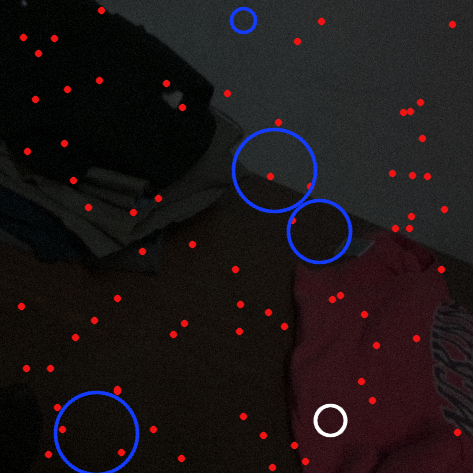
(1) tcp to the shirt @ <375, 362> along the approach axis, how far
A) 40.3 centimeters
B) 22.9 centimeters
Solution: B
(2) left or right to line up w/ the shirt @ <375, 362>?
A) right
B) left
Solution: A
